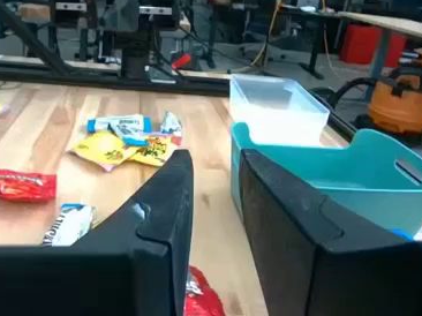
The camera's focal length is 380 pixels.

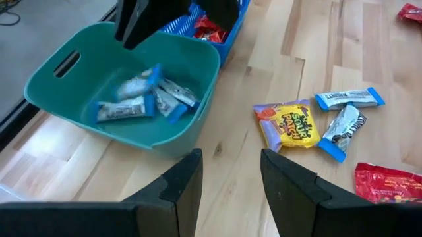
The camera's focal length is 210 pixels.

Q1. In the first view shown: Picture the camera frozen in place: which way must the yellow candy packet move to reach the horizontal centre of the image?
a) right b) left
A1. a

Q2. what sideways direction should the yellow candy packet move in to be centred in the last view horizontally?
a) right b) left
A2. b

